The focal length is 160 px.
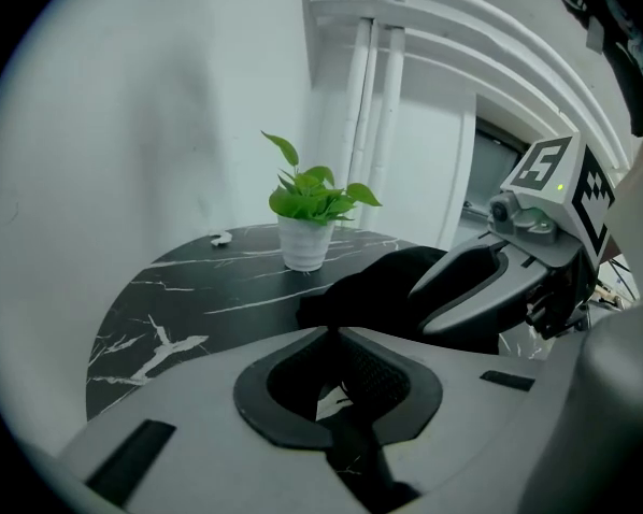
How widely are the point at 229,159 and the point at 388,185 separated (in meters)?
0.845

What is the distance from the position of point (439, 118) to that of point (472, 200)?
0.929 metres

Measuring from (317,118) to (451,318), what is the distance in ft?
3.869

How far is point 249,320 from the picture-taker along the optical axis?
0.586ft

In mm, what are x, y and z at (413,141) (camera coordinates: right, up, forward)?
(552, 702, 768)

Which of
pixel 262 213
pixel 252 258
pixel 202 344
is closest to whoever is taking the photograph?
pixel 202 344

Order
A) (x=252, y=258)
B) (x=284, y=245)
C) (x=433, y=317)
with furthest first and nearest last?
1. (x=252, y=258)
2. (x=284, y=245)
3. (x=433, y=317)

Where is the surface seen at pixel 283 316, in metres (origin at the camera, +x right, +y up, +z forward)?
(-0.047, -0.073, 0.193)

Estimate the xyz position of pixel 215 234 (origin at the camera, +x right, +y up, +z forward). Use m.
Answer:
(-0.297, 0.059, 0.414)

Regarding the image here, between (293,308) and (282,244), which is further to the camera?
(282,244)

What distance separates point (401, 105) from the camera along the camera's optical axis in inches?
27.28

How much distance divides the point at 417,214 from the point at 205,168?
1.101m

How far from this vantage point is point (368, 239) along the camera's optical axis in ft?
1.813

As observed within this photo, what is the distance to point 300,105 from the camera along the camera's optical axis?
0.717 metres

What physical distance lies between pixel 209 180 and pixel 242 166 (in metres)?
0.154

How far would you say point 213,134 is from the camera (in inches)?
12.85

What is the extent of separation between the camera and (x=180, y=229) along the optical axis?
320 mm

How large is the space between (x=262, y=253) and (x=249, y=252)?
3.0 centimetres

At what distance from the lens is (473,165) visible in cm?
99.9

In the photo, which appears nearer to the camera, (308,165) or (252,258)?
(252,258)

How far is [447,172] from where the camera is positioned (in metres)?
0.799

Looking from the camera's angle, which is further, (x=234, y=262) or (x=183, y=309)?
(x=234, y=262)

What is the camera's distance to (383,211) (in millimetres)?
946
